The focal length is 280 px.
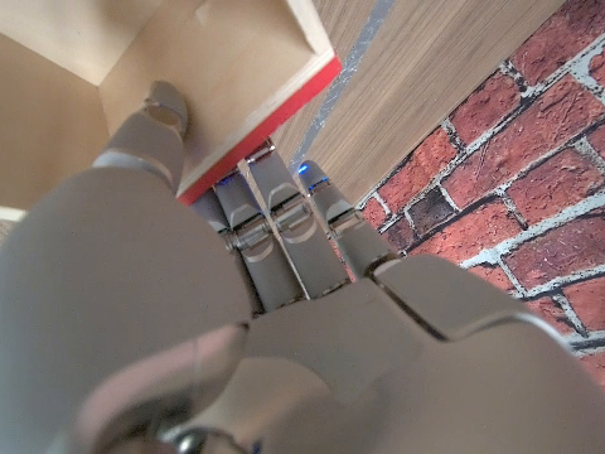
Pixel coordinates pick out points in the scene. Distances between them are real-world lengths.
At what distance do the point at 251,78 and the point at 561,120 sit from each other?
1.441ft

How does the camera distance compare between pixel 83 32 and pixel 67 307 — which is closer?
pixel 67 307

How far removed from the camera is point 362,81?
300mm

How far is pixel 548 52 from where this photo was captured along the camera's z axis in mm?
373

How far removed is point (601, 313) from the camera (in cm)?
39.2

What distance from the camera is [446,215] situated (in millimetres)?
503

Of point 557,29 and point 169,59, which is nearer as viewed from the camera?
point 169,59

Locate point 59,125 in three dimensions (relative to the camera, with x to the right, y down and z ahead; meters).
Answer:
(-0.106, -0.040, 0.116)

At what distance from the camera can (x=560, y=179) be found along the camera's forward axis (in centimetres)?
39.2

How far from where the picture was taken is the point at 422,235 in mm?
548

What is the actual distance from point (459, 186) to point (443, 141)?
0.07 metres

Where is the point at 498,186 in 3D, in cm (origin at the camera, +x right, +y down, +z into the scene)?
(28.7, -5.5, 44.1)

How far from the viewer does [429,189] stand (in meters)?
0.52

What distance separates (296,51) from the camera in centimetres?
10.1

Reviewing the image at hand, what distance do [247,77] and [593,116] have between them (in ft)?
1.46

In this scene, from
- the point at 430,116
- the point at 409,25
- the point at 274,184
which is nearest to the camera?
the point at 274,184

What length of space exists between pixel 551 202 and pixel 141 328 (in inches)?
20.04

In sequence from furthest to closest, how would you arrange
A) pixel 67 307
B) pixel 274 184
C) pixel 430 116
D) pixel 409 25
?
pixel 430 116 → pixel 409 25 → pixel 274 184 → pixel 67 307

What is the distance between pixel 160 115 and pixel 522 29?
1.449ft

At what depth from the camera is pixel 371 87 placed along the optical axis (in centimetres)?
31.6

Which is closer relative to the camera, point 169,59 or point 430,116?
point 169,59

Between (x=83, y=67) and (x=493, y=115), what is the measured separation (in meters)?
0.48

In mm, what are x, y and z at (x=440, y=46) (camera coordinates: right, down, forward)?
(142, -173, 310)
